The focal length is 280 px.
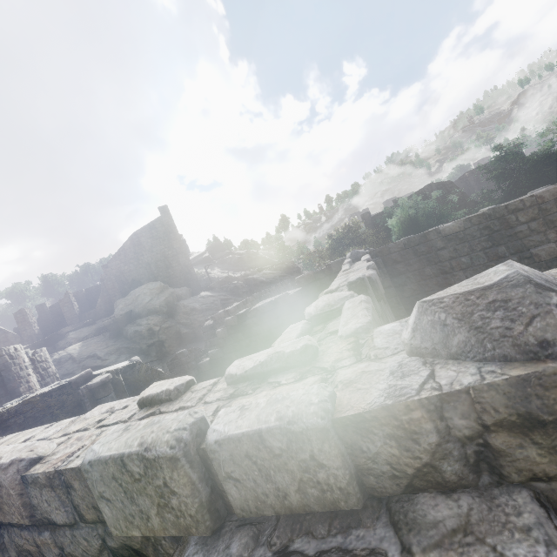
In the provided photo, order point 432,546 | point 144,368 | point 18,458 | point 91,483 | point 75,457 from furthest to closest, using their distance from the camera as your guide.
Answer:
point 144,368 > point 18,458 > point 75,457 > point 91,483 > point 432,546

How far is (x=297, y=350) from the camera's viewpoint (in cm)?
154

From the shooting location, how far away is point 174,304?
101ft

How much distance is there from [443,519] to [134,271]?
4057 cm

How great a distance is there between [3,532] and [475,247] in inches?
441

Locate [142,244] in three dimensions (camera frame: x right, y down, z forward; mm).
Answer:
(-18095, -4452, 37000)

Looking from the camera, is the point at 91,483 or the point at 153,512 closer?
the point at 153,512

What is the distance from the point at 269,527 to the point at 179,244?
131 feet

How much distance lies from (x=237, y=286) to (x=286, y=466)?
3487 cm

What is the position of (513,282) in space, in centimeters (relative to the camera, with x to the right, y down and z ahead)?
(75, 1, 88)

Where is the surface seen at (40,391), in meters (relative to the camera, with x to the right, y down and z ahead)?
(-6.87, 3.25, 8.04)

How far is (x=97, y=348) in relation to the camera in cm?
2730

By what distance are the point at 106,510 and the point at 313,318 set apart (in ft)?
5.43

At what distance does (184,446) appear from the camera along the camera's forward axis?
1110mm

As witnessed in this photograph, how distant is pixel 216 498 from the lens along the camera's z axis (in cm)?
113

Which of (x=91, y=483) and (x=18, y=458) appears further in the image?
(x=18, y=458)

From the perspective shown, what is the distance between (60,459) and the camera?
165 cm

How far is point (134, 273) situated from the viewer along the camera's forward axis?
3644cm

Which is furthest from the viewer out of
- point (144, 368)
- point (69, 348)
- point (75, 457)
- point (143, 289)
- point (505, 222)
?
point (143, 289)

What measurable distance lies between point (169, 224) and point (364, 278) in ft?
128

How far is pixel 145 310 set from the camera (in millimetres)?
30375

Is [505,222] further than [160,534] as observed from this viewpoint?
Yes

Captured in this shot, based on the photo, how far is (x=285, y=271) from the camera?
43.2 meters
